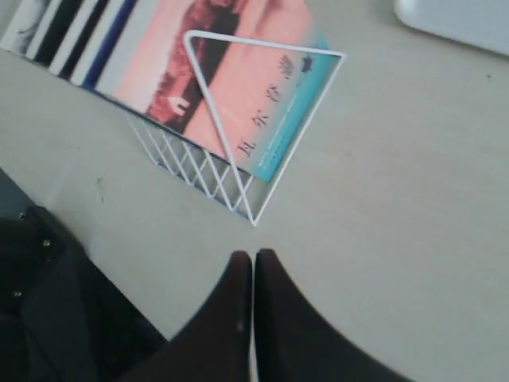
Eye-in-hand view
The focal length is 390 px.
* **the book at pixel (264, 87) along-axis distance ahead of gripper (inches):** 8.7
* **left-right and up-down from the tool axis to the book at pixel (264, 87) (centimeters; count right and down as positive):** +1.2, -2.8
